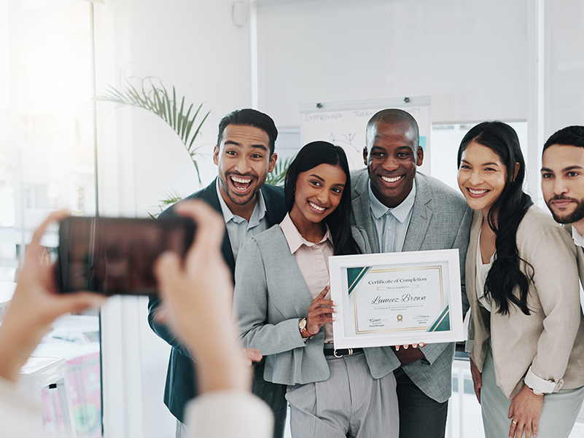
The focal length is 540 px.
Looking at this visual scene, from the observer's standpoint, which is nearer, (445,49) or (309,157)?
(309,157)

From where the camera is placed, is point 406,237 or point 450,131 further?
point 450,131

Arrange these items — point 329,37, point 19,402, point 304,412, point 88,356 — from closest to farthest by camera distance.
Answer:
1. point 19,402
2. point 304,412
3. point 88,356
4. point 329,37

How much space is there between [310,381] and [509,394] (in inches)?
30.0

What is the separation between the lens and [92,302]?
1.62ft

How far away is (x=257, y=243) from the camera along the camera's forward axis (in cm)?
206

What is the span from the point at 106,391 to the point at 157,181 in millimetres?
1393

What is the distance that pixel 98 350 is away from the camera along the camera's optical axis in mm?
3546

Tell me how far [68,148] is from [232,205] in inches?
62.4

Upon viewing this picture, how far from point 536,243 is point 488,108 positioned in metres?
2.14

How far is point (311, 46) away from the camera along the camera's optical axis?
446 cm

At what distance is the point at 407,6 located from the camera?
4.03 metres

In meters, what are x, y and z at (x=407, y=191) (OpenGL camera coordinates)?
(0.49, 0.12, -2.27)

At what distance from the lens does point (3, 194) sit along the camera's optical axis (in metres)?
1.06

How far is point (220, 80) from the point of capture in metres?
4.37

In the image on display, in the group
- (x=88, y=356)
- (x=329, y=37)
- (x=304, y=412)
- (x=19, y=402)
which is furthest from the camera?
(x=329, y=37)

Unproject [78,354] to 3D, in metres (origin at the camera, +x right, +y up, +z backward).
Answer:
(-1.26, -0.81, -3.37)

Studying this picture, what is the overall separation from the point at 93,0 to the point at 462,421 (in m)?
3.30

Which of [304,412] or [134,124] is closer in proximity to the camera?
[304,412]

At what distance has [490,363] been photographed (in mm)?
2148

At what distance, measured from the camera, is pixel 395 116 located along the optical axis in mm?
2219

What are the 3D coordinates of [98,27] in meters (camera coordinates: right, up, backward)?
(-1.10, 1.10, -3.24)

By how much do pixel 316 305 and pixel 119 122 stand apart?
2192mm
